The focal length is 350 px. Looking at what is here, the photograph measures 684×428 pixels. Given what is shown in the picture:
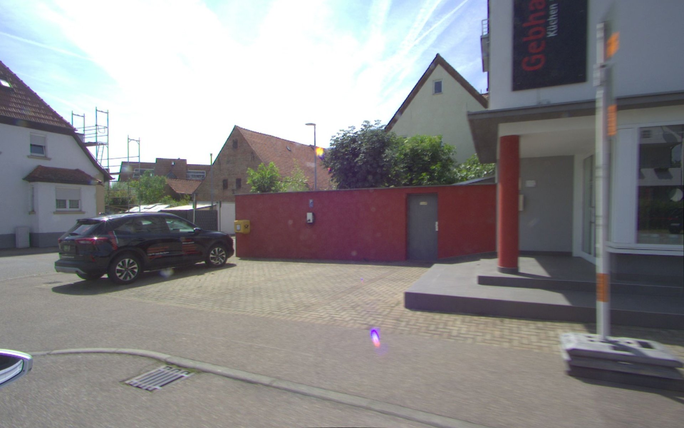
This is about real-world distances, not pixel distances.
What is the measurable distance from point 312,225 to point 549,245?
6955mm

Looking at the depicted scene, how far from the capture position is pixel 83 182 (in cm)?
1989

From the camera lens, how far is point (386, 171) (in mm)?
13345

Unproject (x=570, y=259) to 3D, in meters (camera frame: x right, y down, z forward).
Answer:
(5.17, 0.84, 7.92)

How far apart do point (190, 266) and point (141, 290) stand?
3.33 m

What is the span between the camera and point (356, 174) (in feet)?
46.0

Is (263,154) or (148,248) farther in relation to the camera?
(263,154)

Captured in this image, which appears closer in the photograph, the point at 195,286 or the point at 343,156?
the point at 195,286

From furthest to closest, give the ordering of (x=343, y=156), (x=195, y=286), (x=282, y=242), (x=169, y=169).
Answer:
(x=169, y=169) → (x=343, y=156) → (x=282, y=242) → (x=195, y=286)

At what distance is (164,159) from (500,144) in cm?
8582

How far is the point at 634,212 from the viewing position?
17.0 feet

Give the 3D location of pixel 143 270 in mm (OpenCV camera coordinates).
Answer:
(-5009, 1203, 8789)

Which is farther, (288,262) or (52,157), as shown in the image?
(52,157)

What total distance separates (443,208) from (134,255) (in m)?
8.02

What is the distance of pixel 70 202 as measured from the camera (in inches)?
766

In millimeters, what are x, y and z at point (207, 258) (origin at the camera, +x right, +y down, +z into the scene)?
(-4034, 1084, 10437)

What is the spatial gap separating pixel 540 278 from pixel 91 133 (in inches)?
1077

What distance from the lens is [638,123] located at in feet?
16.8

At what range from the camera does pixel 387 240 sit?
34.6ft

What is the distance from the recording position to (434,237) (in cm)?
1004

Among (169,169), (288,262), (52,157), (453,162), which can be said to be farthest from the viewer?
(169,169)

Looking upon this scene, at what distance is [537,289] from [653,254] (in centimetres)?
159

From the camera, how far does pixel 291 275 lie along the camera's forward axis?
8818 mm
